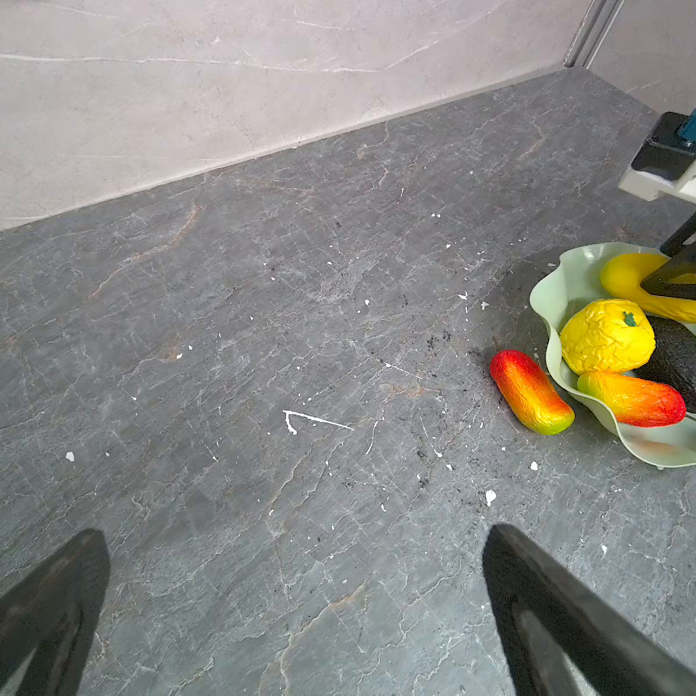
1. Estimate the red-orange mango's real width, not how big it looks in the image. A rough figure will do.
roughly 4 centimeters
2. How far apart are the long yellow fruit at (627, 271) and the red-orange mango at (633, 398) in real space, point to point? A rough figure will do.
roughly 12 centimeters
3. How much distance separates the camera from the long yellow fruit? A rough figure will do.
roughly 38 centimeters
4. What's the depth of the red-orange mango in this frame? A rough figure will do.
roughly 35 centimeters
